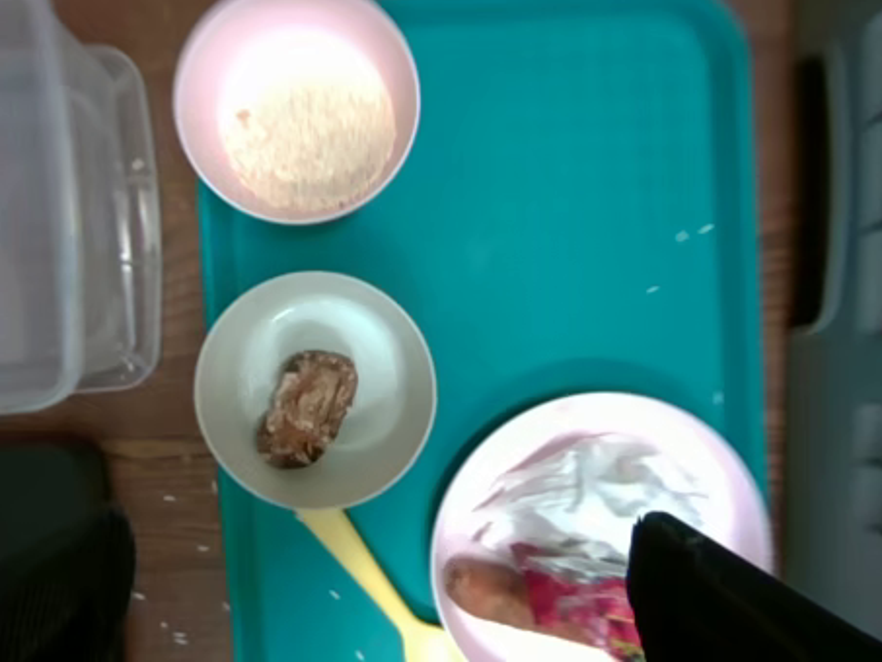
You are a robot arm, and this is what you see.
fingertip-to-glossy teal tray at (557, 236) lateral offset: Right 9.8 centimeters.
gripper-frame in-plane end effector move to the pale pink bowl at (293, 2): Left 4.5 centimeters / up 7.3 centimeters.
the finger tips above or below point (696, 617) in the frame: Above.
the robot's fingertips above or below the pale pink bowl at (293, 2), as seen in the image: Below.
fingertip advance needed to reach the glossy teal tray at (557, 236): 27.0 centimeters.
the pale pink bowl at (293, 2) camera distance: 31.3 centimeters.
